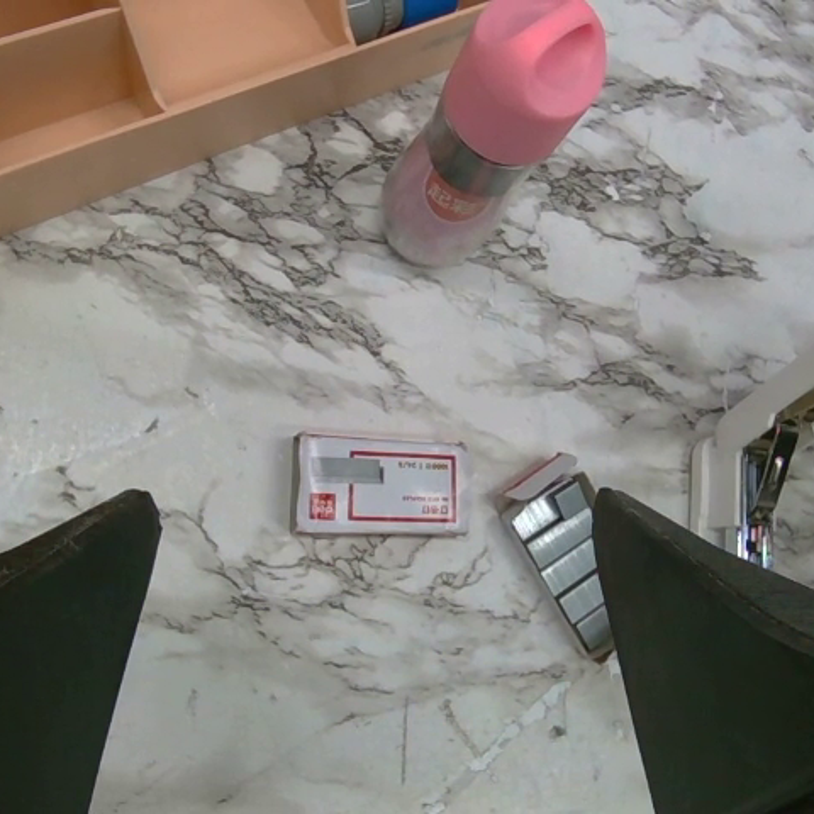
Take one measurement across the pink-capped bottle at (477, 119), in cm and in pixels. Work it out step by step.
Actual span ≈ 3.6 cm
Edges: (441, 99), (543, 157)
Apparent span = sqrt((543 - 441)^2 + (157 - 99)^2) = 117 px
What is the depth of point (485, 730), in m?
0.296
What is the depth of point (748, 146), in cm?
39.0
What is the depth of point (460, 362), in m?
0.322
